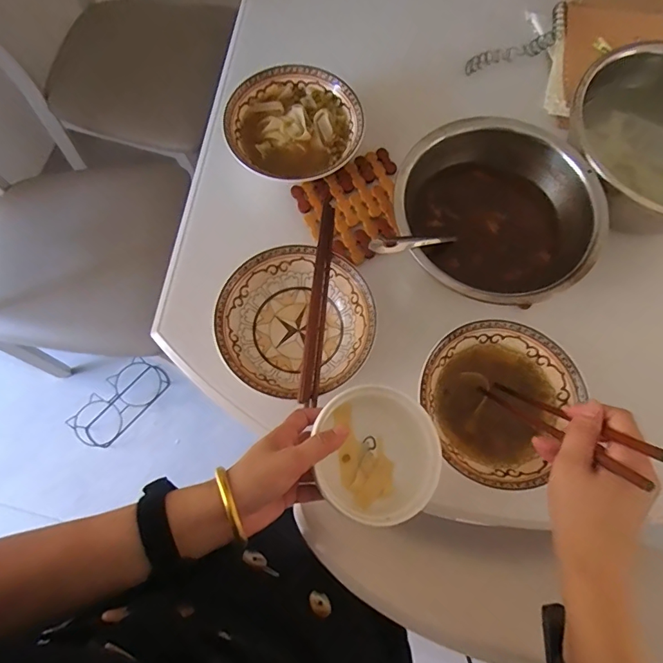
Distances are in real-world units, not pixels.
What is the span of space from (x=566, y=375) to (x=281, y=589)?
364 millimetres

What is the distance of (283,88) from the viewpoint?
0.62m

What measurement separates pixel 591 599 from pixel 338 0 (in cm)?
99.9

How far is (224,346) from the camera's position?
0.50 meters

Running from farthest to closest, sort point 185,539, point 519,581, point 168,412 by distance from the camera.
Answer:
1. point 168,412
2. point 519,581
3. point 185,539

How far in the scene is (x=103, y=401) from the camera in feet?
4.10

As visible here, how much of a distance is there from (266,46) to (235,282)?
473mm

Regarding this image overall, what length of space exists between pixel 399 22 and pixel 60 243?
792 millimetres

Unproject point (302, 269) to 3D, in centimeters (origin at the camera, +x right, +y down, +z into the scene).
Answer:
(-3.5, -7.5, 54.6)

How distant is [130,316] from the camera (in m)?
0.97

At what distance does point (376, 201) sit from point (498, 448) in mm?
349

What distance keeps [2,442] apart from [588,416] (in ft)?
4.96

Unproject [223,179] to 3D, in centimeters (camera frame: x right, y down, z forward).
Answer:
(-15.8, -22.2, 65.7)

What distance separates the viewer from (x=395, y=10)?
0.84 metres

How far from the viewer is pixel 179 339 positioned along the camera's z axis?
583 millimetres

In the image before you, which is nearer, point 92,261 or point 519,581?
point 519,581

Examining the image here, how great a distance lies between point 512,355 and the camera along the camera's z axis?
52.5 cm

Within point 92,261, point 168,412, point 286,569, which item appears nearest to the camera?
point 286,569

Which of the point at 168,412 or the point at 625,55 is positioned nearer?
the point at 625,55

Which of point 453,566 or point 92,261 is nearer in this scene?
point 453,566

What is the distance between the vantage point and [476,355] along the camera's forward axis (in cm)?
52.3

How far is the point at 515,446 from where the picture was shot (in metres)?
0.49

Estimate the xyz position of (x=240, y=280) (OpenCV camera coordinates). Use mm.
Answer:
(-106, -60, 525)
